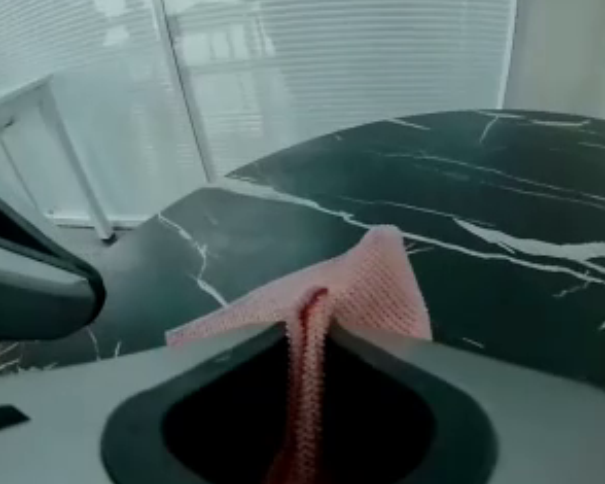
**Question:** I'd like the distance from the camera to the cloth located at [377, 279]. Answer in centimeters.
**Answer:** approx. 12.6 centimeters

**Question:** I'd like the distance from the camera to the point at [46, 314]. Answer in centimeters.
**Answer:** approx. 9.3 centimeters

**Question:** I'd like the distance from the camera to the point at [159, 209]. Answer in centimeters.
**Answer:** approx. 128.8 centimeters

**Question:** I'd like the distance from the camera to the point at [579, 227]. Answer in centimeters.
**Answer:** approx. 17.0 centimeters

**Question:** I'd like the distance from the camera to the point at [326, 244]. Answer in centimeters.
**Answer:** approx. 19.7 centimeters

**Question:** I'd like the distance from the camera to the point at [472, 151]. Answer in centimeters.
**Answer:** approx. 25.4 centimeters

